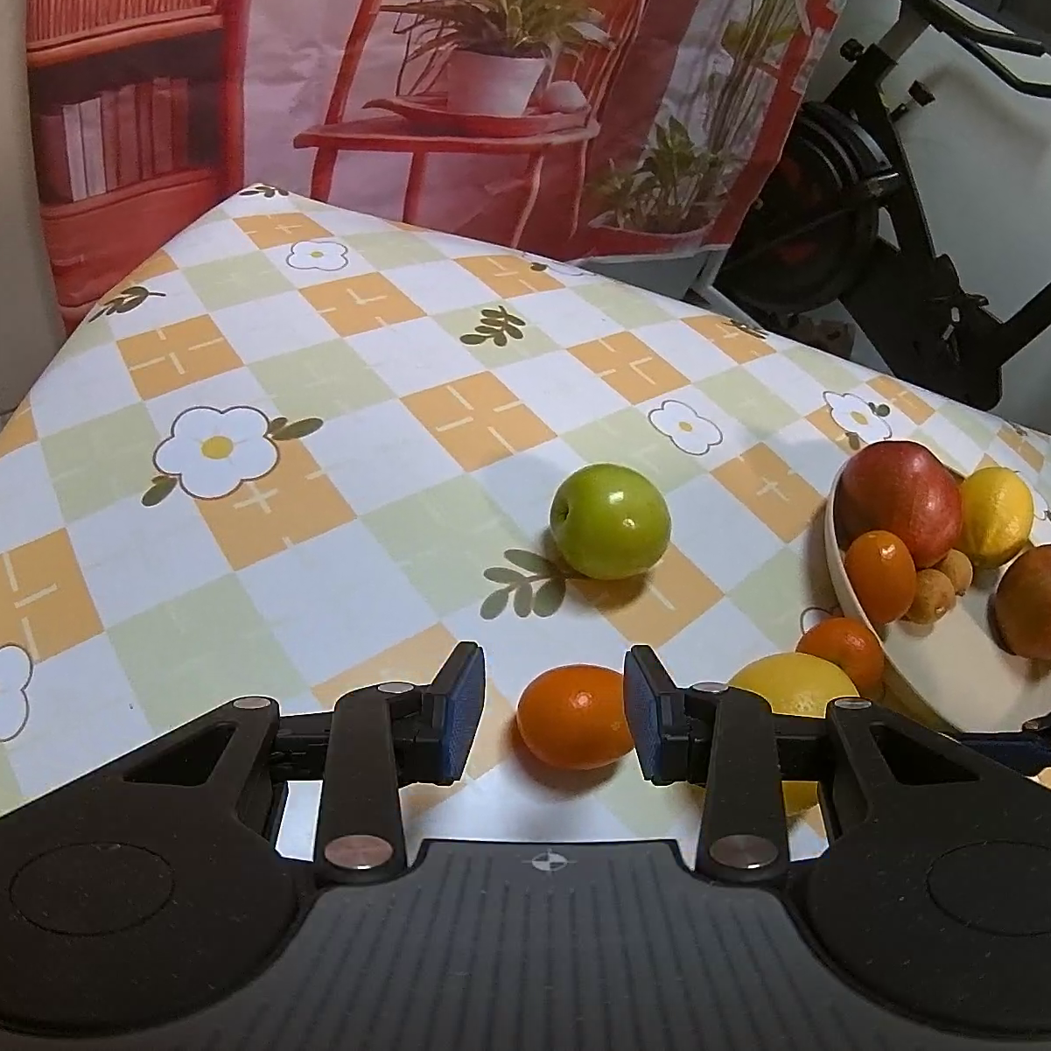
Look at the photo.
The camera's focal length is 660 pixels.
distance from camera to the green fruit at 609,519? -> 238 mm from the camera.
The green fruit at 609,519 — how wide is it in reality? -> 45 mm
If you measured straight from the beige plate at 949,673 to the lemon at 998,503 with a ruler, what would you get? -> Best guess: 103 mm.
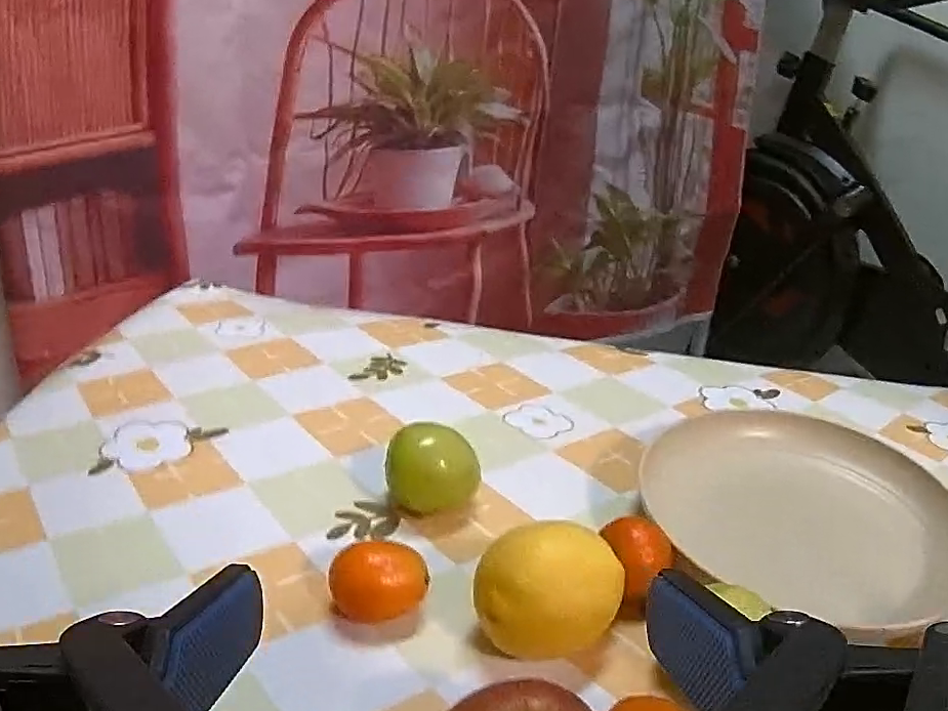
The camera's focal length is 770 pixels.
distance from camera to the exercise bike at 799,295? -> 1401 mm from the camera.
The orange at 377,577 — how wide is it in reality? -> 41 mm
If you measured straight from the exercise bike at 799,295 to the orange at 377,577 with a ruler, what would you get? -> Best guess: 1340 mm.
